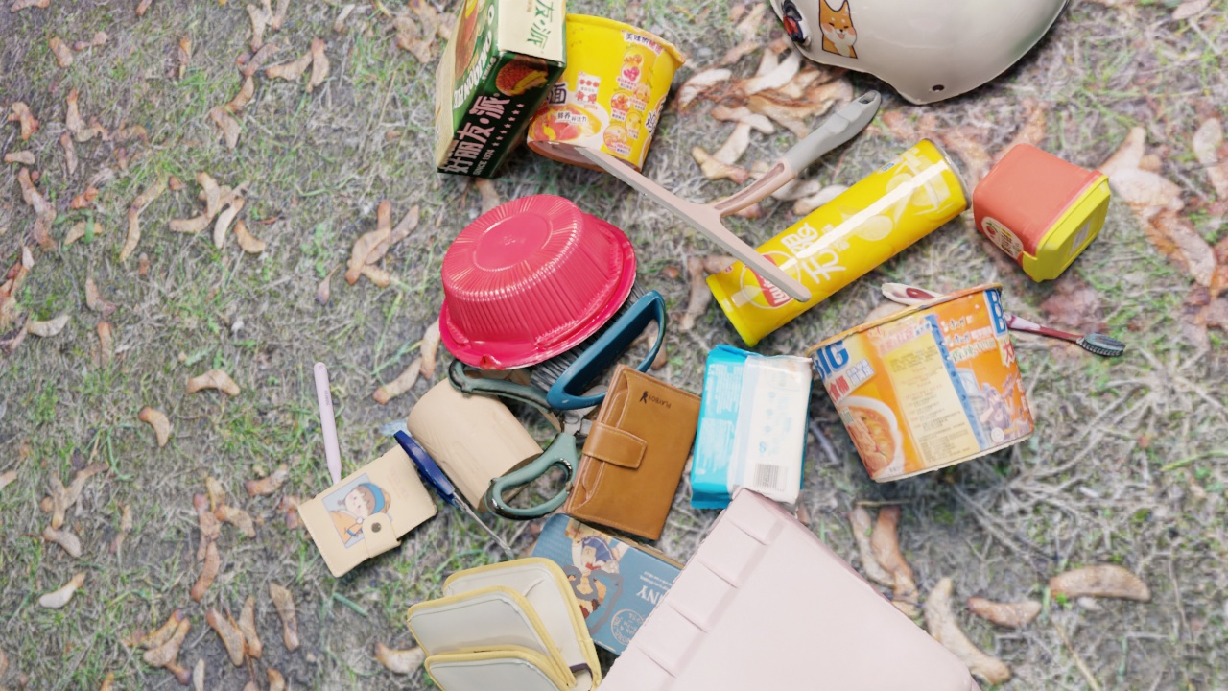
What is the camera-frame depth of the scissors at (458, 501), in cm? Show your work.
Opposite edges: (397, 430), (510, 559)
Real span across the view ≈ 15.3 cm
Span in pixels = √((510 − 397)² + (559 − 430)²) = 171 px
Focal length ≈ 880 px
Distance = focal length × real span / span in pixels = 880 × 15.3 / 171 = 78.7 cm
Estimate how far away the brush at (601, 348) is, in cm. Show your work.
Opposite edges: (532, 387), (663, 299)
Real span across the view ≈ 13.9 cm
Span in pixels = √((663 − 532)² + (387 − 299)²) = 158 px
Distance = focal length × real span / span in pixels = 880 × 13.9 / 158 = 77.4 cm
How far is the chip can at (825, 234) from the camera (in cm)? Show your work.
Opposite edges: (726, 314), (957, 167)
Real span across the view ≈ 22.8 cm
Span in pixels = √((957 − 726)² + (314 − 167)²) = 274 px
Distance = focal length × real span / span in pixels = 880 × 22.8 / 274 = 73.2 cm
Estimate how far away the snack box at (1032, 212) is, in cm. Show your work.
Opposite edges: (1106, 176), (1023, 269)
Real span across the view ≈ 9.7 cm
Span in pixels = √((1106 − 1023)² + (269 − 176)²) = 125 px
Distance = focal length × real span / span in pixels = 880 × 9.7 / 125 = 68.3 cm
